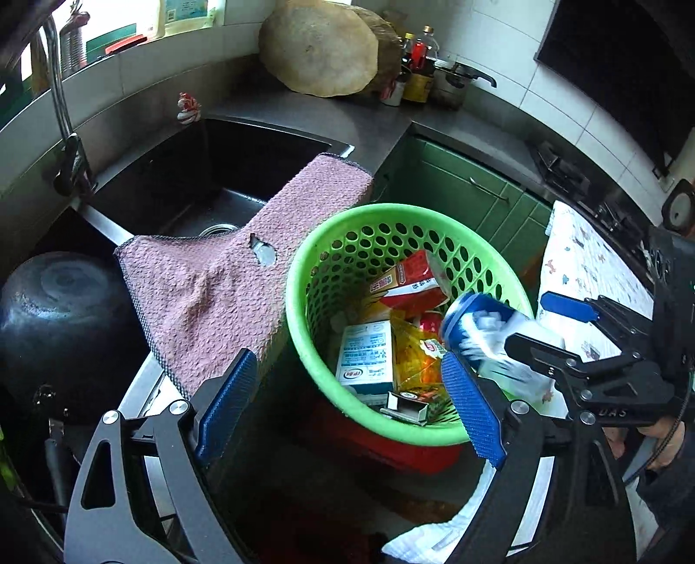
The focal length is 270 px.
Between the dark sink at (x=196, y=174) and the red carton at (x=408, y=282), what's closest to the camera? The red carton
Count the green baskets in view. One
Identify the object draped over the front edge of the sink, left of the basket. It is a pink cloth with a hole in it.
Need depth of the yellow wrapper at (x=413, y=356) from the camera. Approximately 0.303 metres
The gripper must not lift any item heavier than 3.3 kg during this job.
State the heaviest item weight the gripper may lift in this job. The gripper may lift items up to 3.3 kg.
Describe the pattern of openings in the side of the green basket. Rows of round holes
